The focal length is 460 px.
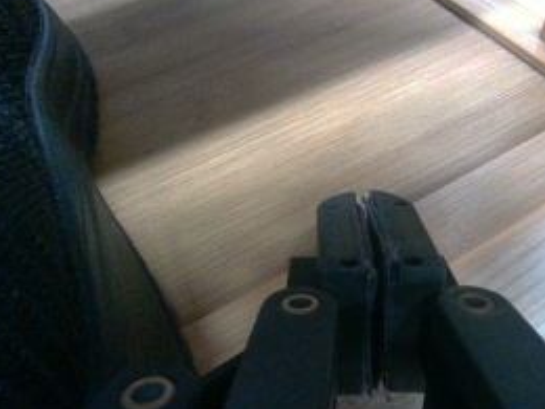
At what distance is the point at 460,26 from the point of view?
172 mm

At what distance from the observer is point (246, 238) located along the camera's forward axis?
12.8cm

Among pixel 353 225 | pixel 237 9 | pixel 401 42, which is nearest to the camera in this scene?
pixel 353 225

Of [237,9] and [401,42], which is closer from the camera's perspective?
[401,42]

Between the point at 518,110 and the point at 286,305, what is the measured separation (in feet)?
0.39

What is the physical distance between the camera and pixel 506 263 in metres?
0.12

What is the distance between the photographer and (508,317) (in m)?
0.06

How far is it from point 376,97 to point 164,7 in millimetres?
105

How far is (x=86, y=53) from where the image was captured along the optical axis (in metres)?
0.19

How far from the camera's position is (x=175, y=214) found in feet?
0.44

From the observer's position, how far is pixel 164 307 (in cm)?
11.4

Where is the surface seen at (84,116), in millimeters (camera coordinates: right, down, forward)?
(-59, -28, 153)

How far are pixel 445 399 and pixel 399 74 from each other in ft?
0.40

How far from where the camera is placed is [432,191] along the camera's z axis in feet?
0.40

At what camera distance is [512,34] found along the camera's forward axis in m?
0.16

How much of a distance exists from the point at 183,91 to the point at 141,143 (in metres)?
0.03

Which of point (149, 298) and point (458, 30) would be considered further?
point (458, 30)

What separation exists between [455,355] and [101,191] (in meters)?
0.12

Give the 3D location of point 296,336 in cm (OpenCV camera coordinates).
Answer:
(0.4, 1.9, 6.4)

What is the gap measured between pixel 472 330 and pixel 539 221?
0.253ft

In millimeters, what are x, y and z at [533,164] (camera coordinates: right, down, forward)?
(76, -12, 125)

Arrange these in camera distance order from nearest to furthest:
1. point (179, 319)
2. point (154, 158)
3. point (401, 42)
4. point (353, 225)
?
1. point (353, 225)
2. point (179, 319)
3. point (154, 158)
4. point (401, 42)

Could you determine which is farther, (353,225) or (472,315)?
(353,225)
